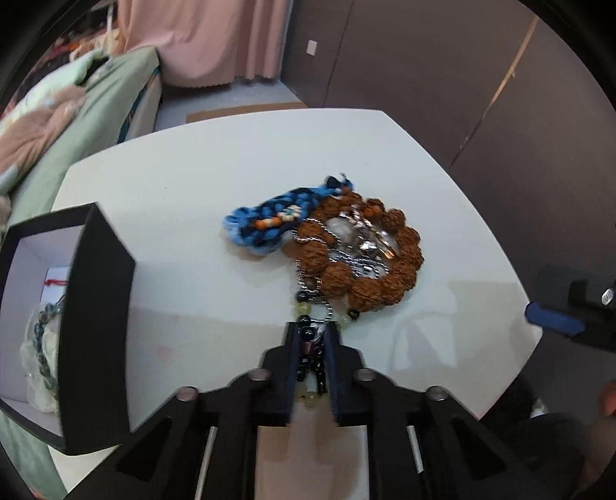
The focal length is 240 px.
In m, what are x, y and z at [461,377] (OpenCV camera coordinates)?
(0.101, 0.074, 0.122)

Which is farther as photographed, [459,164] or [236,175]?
[459,164]

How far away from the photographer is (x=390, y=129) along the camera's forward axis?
25.5cm

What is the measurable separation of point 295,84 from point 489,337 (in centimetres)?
155.2

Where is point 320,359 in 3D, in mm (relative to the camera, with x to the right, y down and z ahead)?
(5, 46, 112)

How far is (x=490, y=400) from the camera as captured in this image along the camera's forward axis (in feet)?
0.37

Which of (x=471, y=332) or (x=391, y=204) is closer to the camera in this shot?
(x=471, y=332)

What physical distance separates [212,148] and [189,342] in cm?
16.8

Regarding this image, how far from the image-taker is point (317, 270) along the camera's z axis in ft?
0.42

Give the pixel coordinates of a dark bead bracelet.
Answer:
(42, 346)

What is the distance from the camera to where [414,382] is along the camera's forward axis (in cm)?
11.9

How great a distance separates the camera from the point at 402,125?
0.62 metres

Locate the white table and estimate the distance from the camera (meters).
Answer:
(185, 192), 0.156 meters

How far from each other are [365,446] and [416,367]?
56 mm

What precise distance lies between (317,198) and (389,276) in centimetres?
6.6

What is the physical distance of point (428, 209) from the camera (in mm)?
192

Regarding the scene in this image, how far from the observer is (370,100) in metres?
0.69

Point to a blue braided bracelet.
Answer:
[266, 227]

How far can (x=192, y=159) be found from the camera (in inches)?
6.88

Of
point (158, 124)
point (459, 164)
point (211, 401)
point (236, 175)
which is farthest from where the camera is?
point (158, 124)

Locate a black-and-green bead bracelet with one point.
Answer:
[310,358]

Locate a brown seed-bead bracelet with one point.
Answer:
(385, 269)

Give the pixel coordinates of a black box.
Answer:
[100, 308]
